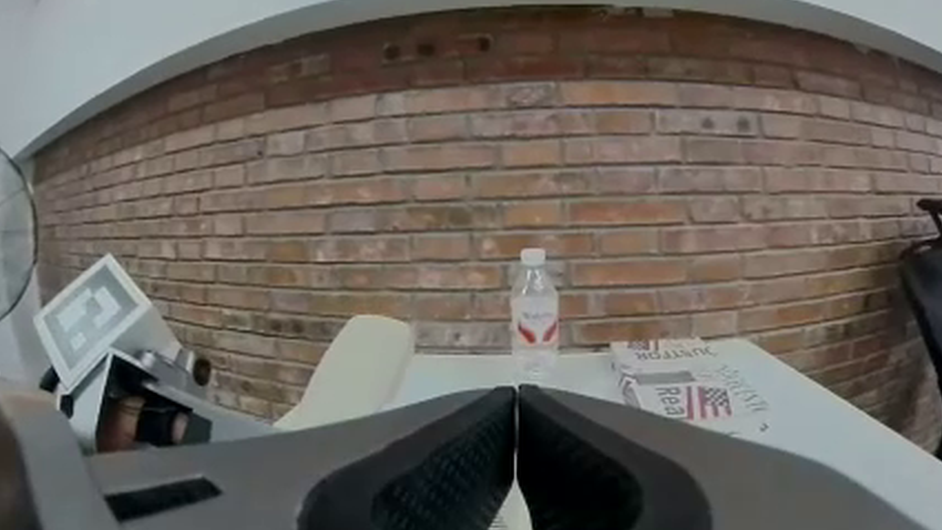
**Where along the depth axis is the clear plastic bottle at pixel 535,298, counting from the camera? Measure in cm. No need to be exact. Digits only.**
43

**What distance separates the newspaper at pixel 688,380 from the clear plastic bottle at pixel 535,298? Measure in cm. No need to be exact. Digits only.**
25

